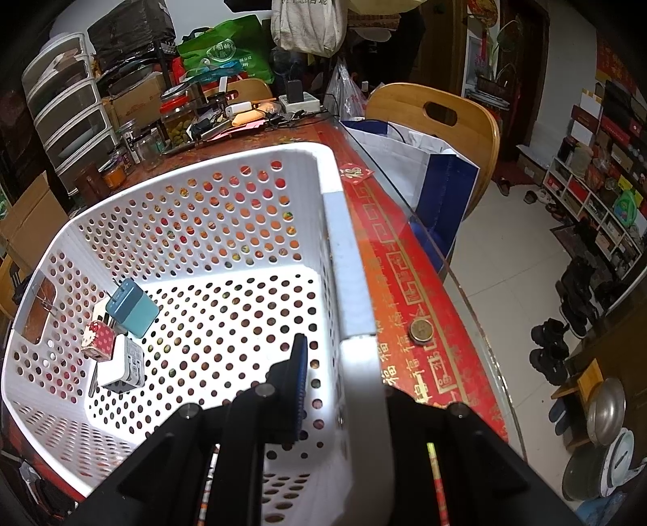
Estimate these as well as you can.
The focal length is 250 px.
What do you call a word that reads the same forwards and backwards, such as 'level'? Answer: It is called a palindrome.
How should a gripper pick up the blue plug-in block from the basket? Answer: Grip it by its solid body and avoid pressing on the metal prongs.
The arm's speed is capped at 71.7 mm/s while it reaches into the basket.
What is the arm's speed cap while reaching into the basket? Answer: The speed cap is 71.7 mm/s.
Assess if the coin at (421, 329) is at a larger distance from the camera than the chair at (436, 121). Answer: No.
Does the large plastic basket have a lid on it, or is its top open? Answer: Its top is open, with no lid on it.
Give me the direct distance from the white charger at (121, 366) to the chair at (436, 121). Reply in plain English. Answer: The chair at (436, 121) lies at a distance from the white charger at (121, 366) of about 28.7 inches.
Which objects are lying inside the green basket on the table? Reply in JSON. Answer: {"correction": "The basket is white, not green", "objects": ["blue plug-in block", "white plug-in block", "red and white block"]}
